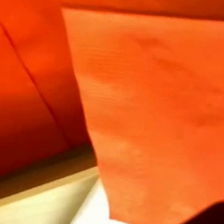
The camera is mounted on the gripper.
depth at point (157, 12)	219 millimeters
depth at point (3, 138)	435 millimeters
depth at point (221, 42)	212 millimeters
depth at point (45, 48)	397 millimeters
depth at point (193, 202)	243 millimeters
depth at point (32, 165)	430 millimeters
